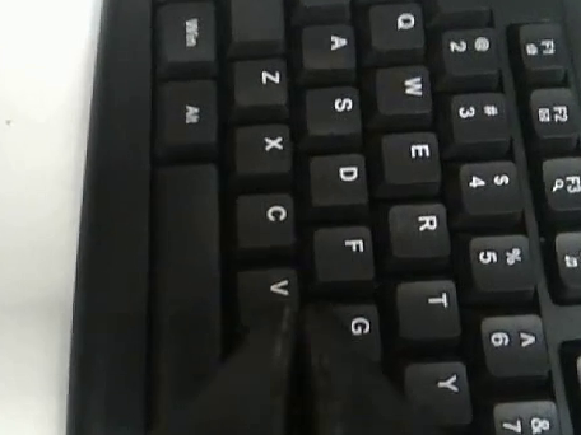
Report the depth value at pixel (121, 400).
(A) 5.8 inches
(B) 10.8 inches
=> A
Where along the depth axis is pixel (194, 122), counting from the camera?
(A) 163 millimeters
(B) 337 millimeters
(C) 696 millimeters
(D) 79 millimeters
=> A
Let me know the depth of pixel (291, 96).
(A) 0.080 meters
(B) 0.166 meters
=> B
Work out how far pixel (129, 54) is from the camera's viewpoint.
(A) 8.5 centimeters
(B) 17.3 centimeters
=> B
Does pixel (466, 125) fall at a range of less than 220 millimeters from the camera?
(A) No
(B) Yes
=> B
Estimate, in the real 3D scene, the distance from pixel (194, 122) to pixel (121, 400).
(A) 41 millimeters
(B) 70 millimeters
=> B
